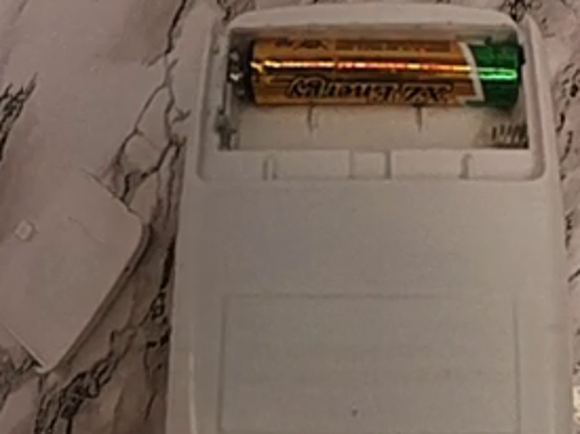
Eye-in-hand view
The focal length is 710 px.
In the camera view, which way is the small white battery cover @ (x=64, y=262) from the gold battery: left or right?
Answer:
Left
To get the small white battery cover @ (x=64, y=262) to the gold battery, which way does it have to go in the frame: down or up?
Answer:
Up
If a person carried the small white battery cover @ (x=64, y=262) to the gold battery, would they be moving it farther from the camera or closer to the camera?
Answer:
Closer
